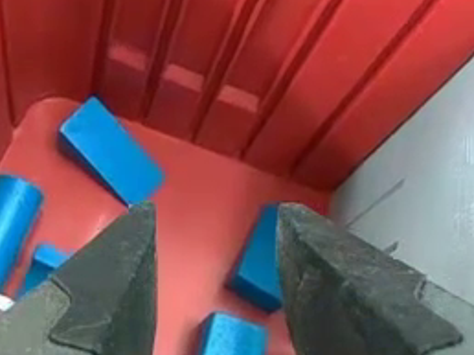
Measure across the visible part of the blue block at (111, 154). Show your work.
Physical size ~ 3.3 cm
Endpoints: (90, 174), (130, 137)
Size in the image = sqrt((130 - 90)**2 + (174 - 137)**2) = 54 px
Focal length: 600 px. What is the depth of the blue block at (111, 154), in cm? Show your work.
Depth = focal length * physical size / size in the image = 600 * 3.3 / 54 = 36.7 cm
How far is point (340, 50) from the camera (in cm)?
27.3
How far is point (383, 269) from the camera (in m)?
0.08
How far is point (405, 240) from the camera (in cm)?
25.4
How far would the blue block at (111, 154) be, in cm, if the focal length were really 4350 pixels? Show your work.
Depth = focal length * physical size / size in the image = 4350 * 3.3 / 54 = 265.8 cm
